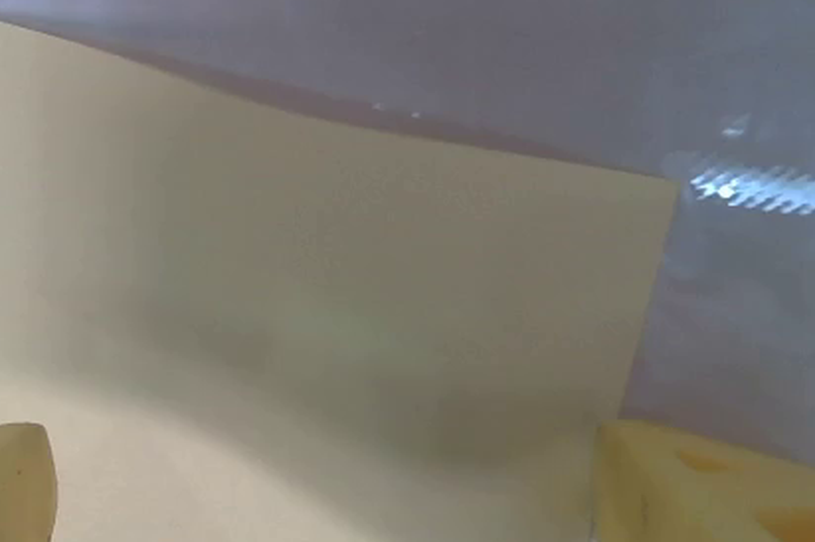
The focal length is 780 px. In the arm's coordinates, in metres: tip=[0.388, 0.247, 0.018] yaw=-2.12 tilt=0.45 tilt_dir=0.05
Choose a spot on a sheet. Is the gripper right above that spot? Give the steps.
Sheet: pixel (181, 317)
Going straight down, the gripper lands at: (339, 430)
Gap right in the picture ≈ -0.023 m
Gap up in the picture ≈ 0.014 m
Picture right, in the arm's axes = (cos(yaw), sin(yaw)) = (cos(-2.12), sin(-2.12)) = (-0.522, -0.853)
Picture up, in the arm's axes = (-sin(yaw), cos(yaw)) = (0.853, -0.522)
Move = gap right * picture right + gap up * picture up = -0.023 * (-0.522, -0.853) + 0.014 * (0.853, -0.522) = (0.024, 0.012) m
Target = tip + move = (0.388, 0.247) + (0.024, 0.012) = (0.412, 0.259) m
Length of the move = sqrt(0.024^2 + 0.012^2) = 0.027 m
Lined up (within 0.02 m)? 0.027 >= 0.02, so no
